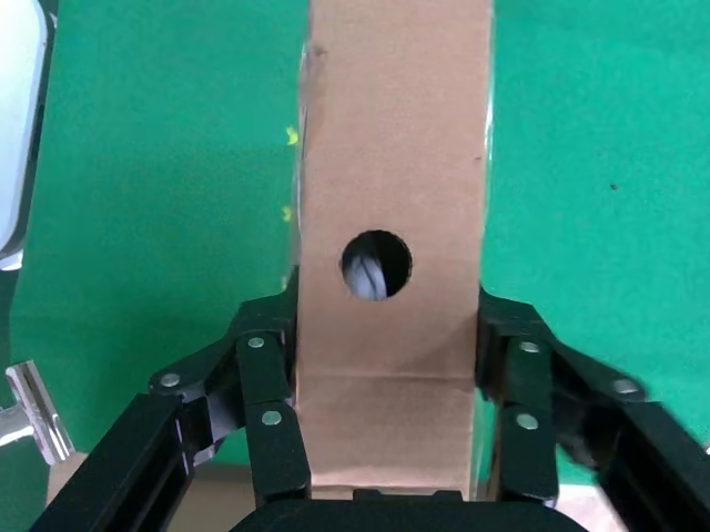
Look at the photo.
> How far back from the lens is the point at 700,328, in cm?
47.1 centimetres.
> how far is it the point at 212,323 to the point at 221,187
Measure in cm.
12.1 centimetres.
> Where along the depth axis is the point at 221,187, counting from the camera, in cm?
43.6 centimetres.
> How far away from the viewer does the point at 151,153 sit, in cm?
43.2 centimetres.
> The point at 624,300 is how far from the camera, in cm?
46.6 centimetres.
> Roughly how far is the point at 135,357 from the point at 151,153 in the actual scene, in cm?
18.1 centimetres.
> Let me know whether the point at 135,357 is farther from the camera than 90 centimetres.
Nope.
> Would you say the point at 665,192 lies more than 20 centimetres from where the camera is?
Yep.
